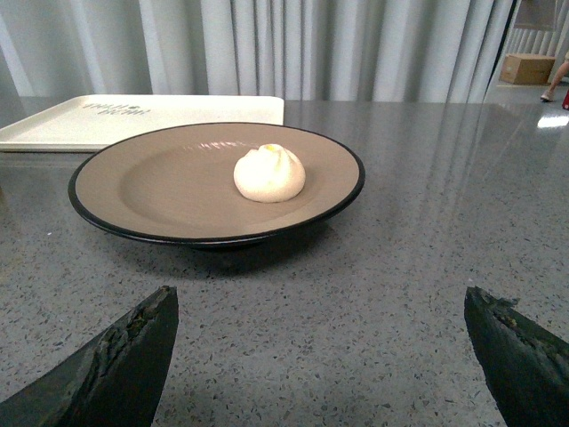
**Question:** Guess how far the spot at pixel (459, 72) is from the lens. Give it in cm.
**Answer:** approximately 66.6 centimetres

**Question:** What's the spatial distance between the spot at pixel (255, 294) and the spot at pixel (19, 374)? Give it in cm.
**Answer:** approximately 12.6 centimetres

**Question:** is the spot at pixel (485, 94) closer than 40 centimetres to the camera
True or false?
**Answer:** false

